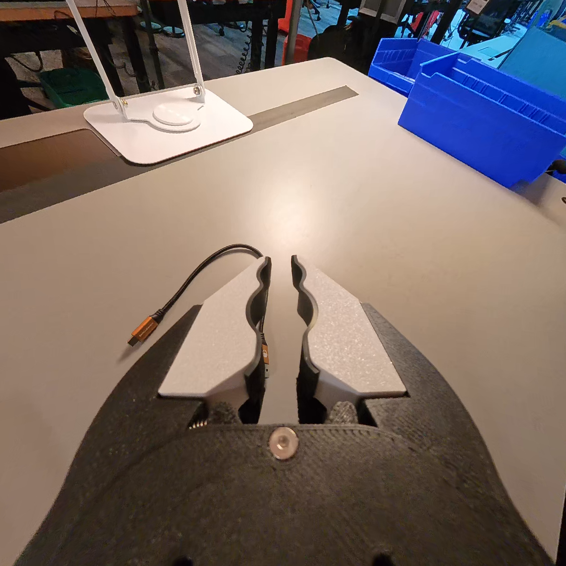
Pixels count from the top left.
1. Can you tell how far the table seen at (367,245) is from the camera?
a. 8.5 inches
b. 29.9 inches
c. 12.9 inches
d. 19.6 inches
c
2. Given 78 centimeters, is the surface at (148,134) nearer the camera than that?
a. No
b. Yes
b
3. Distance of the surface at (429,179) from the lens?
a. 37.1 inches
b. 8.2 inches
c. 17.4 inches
c
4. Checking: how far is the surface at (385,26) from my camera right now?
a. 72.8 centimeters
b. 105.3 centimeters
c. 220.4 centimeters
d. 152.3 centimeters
d
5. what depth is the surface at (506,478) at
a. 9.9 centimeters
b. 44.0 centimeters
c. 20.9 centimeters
c
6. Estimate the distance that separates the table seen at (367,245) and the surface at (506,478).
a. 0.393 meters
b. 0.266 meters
b
